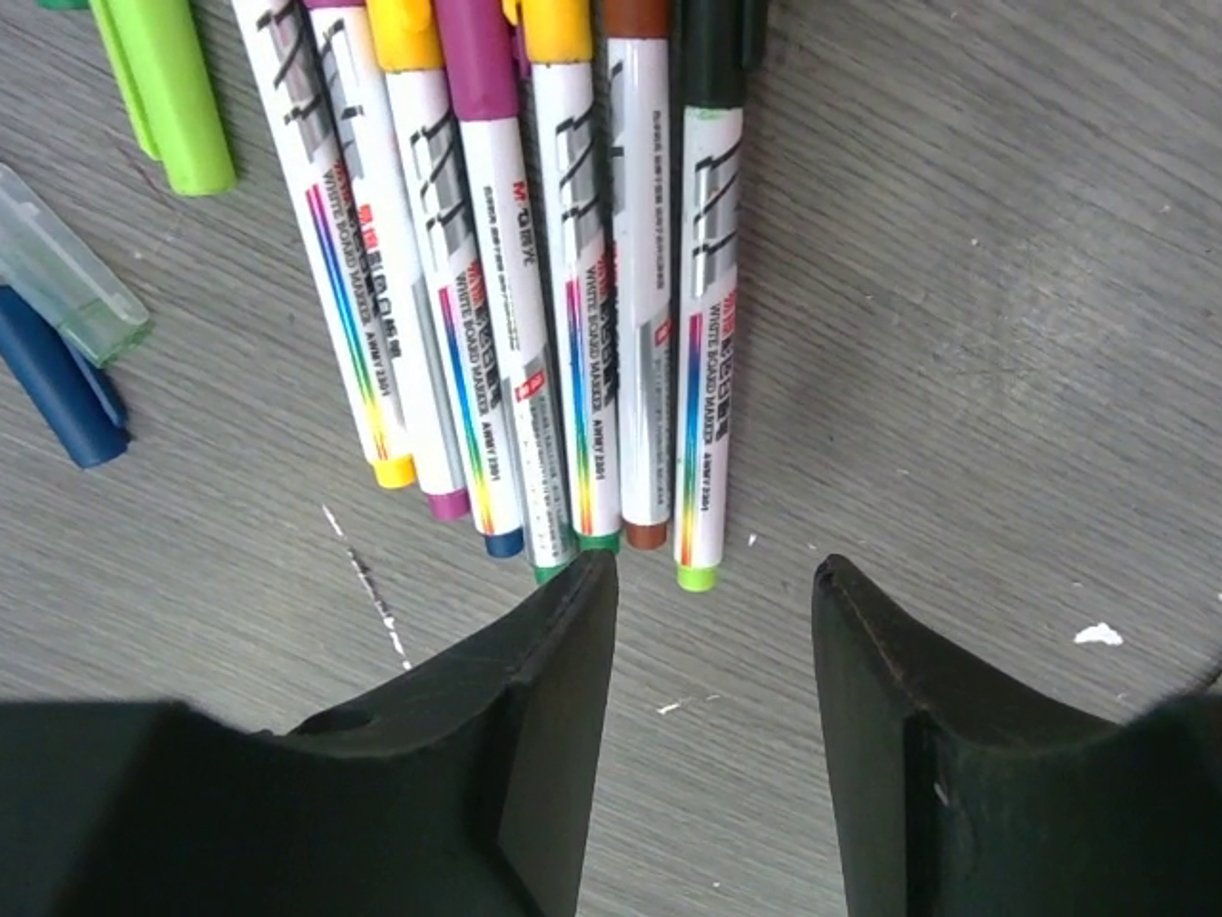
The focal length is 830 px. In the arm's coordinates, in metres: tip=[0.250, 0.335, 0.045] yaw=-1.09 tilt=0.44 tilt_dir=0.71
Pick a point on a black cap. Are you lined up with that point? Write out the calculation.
Black cap: at (709, 42)
Where the gripper would land: (723, 503)
Offset right in the picture ≈ 0.000 m
Offset up in the picture ≈ 0.086 m
Picture right, in the arm's axes = (cos(yaw), sin(yaw)) = (cos(-1.09), sin(-1.09)) = (0.462, -0.887)
Picture up, in the arm's axes = (-sin(yaw), cos(yaw)) = (0.887, 0.462)
Move = offset right × picture right + offset up × picture up = 0.000 × (0.462, -0.887) + 0.086 × (0.887, 0.462) = (0.076, 0.040) m
Goal = tip + move = (0.250, 0.335) + (0.076, 0.040) = (0.326, 0.375) m
Distance to move = √(0.076² + 0.040²) = 0.086 m
Lined up (within 0.02 m)? 0.086 ≥ 0.02, so no
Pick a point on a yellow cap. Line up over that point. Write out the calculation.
Yellow cap: at (575, 39)
Where the gripper would land: (723, 503)
Offset right in the picture ≈ -0.023 m
Offset up in the picture ≈ 0.086 m
Picture right, in the arm's axes = (cos(yaw), sin(yaw)) = (cos(-1.09), sin(-1.09)) = (0.462, -0.887)
Picture up, in the arm's axes = (-sin(yaw), cos(yaw)) = (0.887, 0.462)
Move = offset right × picture right + offset up × picture up = -0.023 × (0.462, -0.887) + 0.086 × (0.887, 0.462) = (0.066, 0.060) m
Goal = tip + move = (0.250, 0.335) + (0.066, 0.060) = (0.316, 0.395) m
Distance to move = √(0.066² + 0.060²) = 0.089 m
Lined up before the move (within 0.02 m)? 0.089 ≥ 0.02, so no
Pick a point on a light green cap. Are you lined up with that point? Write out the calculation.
Light green cap: at (165, 62)
Where the gripper would land: (723, 503)
Offset right in the picture ≈ -0.095 m
Offset up in the picture ≈ 0.083 m
Picture right, in the arm's axes = (cos(yaw), sin(yaw)) = (cos(-1.09), sin(-1.09)) = (0.462, -0.887)
Picture up, in the arm's axes = (-sin(yaw), cos(yaw)) = (0.887, 0.462)
Move = offset right × picture right + offset up × picture up = -0.095 × (0.462, -0.887) + 0.083 × (0.887, 0.462) = (0.030, 0.123) m
Goal = tip + move = (0.250, 0.335) + (0.030, 0.123) = (0.280, 0.458) m
Distance to move = √(0.030² + 0.123²) = 0.127 m
Lined up (within 0.02 m)? 0.127 ≥ 0.02, so no
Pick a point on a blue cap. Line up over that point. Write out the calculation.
Blue cap: at (69, 390)
Where the gripper would land: (723, 503)
Offset right in the picture ≈ -0.141 m
Offset up in the picture ≈ 0.021 m
Picture right, in the arm's axes = (cos(yaw), sin(yaw)) = (cos(-1.09), sin(-1.09)) = (0.462, -0.887)
Picture up, in the arm's axes = (-sin(yaw), cos(yaw)) = (0.887, 0.462)
Move = offset right × picture right + offset up × picture up = -0.141 × (0.462, -0.887) + 0.021 × (0.887, 0.462) = (-0.047, 0.135) m
Goal = tip + move = (0.250, 0.335) + (-0.047, 0.135) = (0.203, 0.470) m
Distance to move = √((-0.047)² + 0.135²) = 0.143 m
Lined up before the move (within 0.02 m)? 0.143 ≥ 0.02, so no
